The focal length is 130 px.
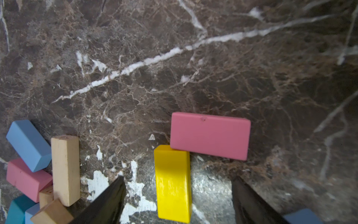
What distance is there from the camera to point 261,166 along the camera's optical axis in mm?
104

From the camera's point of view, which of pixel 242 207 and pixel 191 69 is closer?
pixel 242 207

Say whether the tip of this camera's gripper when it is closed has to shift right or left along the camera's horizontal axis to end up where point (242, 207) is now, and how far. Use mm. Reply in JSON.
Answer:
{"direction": "right", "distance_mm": 41}

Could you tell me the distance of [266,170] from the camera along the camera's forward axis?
0.104m

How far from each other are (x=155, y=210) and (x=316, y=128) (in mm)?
160

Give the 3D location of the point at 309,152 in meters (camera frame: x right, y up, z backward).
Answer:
(0.101, -0.029, -0.096)

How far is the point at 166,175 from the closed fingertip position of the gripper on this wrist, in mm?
19

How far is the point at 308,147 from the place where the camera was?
96 mm

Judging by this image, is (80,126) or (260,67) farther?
(80,126)

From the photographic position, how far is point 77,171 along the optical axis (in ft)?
0.500

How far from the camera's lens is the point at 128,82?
0.130 meters

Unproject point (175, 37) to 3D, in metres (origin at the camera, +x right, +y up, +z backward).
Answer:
(-0.002, 0.064, -0.115)

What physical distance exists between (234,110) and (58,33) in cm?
21.3

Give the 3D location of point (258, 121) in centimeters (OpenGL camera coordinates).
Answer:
(6.6, -0.7, -10.2)

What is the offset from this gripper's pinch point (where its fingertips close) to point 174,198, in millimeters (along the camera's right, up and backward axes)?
(-3, -20, -16)

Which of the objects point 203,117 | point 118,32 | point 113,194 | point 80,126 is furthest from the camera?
point 80,126

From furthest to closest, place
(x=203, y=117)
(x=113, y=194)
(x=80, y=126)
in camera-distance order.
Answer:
(x=80, y=126) > (x=203, y=117) > (x=113, y=194)

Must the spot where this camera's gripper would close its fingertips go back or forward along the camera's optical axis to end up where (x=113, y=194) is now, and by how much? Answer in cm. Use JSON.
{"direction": "back", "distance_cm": 1.7}

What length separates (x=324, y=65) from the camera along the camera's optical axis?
0.090 meters

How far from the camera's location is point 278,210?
0.341 feet

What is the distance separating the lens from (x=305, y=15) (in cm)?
9.0

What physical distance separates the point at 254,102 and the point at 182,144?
0.221ft

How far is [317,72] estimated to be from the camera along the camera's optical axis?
0.298ft

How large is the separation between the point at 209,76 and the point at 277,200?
11.1cm

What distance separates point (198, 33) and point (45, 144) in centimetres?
22.1

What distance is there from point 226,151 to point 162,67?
0.089 metres

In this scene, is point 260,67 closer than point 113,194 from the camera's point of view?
No
